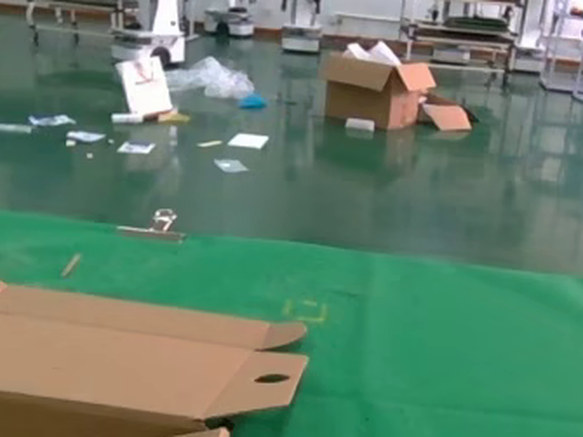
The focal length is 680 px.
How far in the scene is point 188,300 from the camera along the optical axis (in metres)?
0.632

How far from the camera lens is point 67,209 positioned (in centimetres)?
284.2

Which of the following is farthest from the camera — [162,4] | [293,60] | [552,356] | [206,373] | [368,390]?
[293,60]

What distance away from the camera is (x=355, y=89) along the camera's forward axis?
4259 millimetres

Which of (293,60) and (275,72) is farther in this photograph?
(293,60)

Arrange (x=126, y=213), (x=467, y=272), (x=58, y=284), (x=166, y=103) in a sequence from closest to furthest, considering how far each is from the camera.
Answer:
(x=58, y=284), (x=467, y=272), (x=126, y=213), (x=166, y=103)

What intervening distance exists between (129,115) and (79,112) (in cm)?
32.0

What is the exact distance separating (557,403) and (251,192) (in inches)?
105.93

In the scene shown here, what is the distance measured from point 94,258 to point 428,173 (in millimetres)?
3068

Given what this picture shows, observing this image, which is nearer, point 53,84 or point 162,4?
point 53,84

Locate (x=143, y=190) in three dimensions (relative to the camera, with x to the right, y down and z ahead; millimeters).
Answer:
(-645, -118, 3078)

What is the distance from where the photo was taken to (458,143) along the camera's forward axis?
13.582 ft

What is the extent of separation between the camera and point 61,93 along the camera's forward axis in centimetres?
447.9

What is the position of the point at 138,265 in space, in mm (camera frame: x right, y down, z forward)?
(-151, 48, 692)

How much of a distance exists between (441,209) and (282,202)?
2.429 ft

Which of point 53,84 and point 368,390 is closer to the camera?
point 368,390

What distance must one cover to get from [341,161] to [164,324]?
314.4 cm

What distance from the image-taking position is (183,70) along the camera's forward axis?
5.069 meters

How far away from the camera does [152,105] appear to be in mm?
4038

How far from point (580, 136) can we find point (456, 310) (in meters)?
4.331

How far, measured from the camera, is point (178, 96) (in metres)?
4.619

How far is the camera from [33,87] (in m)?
4.547

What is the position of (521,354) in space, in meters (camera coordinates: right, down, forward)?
(0.198, 0.117, 0.567)
